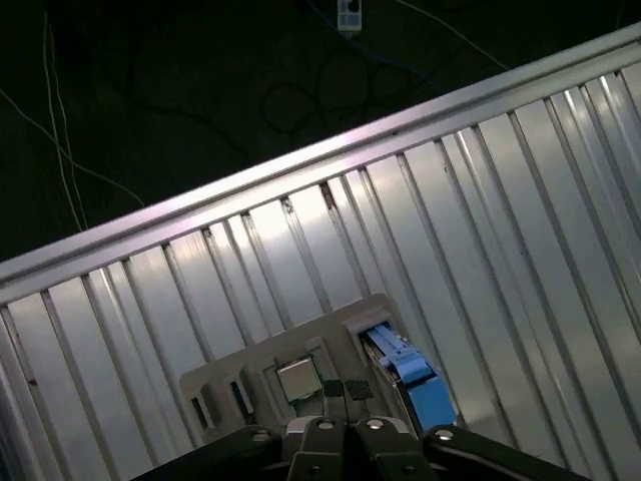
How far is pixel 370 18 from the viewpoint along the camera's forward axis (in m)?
1.243

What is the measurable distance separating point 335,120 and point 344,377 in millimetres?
996

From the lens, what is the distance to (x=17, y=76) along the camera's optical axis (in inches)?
46.86

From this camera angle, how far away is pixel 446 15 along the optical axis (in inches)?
49.59

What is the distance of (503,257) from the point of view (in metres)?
0.388

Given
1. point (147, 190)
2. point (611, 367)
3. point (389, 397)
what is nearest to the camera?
point (389, 397)

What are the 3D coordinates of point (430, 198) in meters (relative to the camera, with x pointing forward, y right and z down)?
(0.386, 0.109, -0.045)

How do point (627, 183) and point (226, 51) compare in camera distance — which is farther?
point (226, 51)

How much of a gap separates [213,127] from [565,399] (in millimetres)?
1114

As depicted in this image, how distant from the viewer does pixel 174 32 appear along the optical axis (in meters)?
1.207

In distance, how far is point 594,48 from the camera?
1.293 ft

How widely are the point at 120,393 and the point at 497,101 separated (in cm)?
45.8

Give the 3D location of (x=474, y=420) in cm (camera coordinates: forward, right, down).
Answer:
(37.9, 15.0, 16.9)

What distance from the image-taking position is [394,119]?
15.18 inches

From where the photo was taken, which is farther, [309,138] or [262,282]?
[309,138]

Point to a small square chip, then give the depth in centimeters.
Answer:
[297,379], 35.3 centimeters

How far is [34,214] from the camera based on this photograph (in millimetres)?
1178

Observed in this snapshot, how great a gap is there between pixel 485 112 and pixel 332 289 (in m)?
0.230
